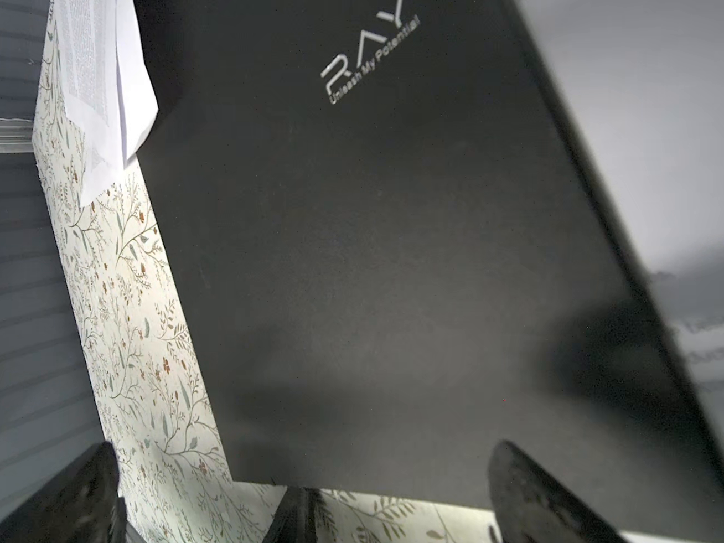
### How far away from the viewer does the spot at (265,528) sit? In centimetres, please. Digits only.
27.1

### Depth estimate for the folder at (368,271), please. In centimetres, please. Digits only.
15.7

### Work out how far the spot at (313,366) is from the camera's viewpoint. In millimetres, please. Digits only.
195

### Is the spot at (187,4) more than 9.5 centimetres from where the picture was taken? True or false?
True

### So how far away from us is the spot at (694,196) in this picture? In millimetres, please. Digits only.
95

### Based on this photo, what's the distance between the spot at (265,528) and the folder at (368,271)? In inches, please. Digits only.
8.7

